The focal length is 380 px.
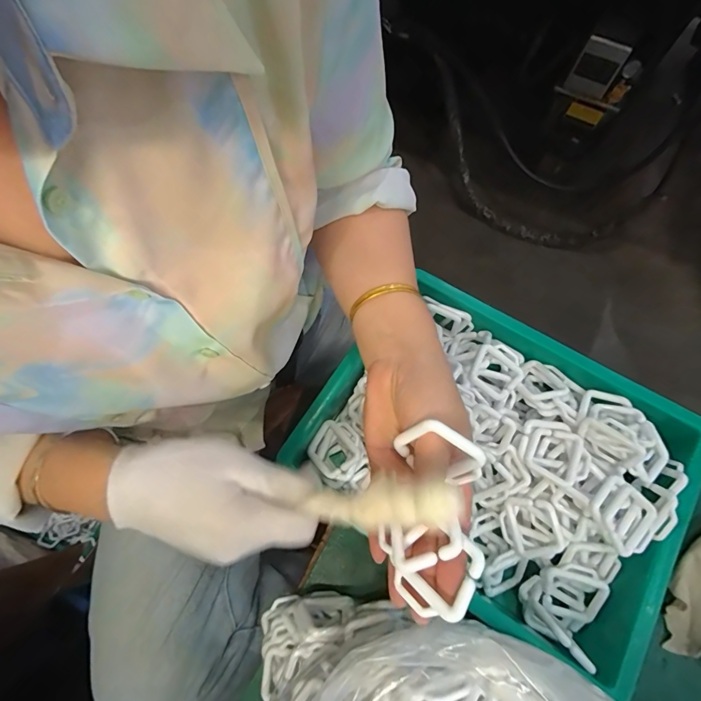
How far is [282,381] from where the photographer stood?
453 millimetres

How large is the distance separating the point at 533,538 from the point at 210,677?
0.374 metres

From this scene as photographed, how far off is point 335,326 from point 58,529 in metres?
1.011

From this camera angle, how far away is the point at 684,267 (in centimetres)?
142.4

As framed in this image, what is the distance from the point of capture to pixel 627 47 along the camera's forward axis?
101.4 cm

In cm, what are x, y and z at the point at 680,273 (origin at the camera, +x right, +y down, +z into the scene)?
(124.0, -28.7, 141.7)

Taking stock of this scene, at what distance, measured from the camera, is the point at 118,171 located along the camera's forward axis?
0.169 metres

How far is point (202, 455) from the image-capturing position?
9.32 inches

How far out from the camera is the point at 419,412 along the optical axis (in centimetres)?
25.0

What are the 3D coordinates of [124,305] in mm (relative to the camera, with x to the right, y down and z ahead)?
(-131, -26, 220)

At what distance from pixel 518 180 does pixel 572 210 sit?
0.737 feet

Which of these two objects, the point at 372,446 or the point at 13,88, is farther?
the point at 372,446

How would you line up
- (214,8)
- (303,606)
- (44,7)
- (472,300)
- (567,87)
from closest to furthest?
(44,7)
(214,8)
(303,606)
(472,300)
(567,87)

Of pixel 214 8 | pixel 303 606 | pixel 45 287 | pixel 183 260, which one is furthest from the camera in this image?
pixel 303 606

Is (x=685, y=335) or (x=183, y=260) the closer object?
(x=183, y=260)

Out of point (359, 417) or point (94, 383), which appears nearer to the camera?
point (94, 383)

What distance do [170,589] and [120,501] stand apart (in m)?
0.255

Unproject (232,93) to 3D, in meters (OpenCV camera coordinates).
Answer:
(-0.054, -0.117, 0.172)

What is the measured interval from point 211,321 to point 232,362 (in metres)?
0.046

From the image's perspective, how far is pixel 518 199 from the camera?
1.465m

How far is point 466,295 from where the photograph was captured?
41.6cm

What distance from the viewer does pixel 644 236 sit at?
143.9cm

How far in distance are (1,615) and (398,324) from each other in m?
0.924
